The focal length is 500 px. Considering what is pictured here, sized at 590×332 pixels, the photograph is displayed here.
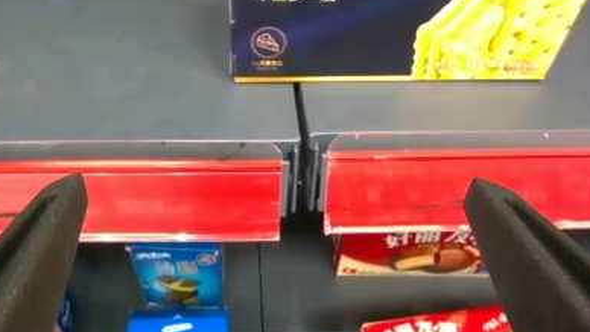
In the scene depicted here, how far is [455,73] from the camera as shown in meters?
0.259

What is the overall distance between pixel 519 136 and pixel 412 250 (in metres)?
0.412

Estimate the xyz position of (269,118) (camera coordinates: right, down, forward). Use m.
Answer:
(-0.012, -0.022, 0.235)

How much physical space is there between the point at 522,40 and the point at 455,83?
0.034m

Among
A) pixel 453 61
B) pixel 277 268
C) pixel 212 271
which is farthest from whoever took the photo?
pixel 277 268

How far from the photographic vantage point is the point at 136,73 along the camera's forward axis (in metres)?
0.255

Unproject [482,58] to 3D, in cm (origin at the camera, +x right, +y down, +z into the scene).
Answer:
(8.9, -5.1, 25.4)

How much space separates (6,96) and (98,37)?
65 millimetres

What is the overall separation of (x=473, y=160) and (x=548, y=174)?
0.036 metres

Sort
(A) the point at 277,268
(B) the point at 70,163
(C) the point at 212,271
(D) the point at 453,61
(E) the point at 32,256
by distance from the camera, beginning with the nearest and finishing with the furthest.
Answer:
(E) the point at 32,256
(B) the point at 70,163
(D) the point at 453,61
(C) the point at 212,271
(A) the point at 277,268

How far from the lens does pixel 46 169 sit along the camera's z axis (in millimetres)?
211

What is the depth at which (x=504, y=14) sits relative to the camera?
0.238m

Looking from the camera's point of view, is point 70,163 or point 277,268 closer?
point 70,163

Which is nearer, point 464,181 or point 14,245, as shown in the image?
point 14,245

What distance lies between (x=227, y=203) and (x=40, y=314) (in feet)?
0.460

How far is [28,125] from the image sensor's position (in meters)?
0.223

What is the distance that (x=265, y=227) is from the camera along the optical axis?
0.236 meters

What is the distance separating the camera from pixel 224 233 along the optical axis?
23.4 cm

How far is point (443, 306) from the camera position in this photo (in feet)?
2.092

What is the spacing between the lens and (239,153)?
0.223 metres

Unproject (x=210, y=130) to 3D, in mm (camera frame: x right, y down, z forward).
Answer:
(-39, -16, 227)
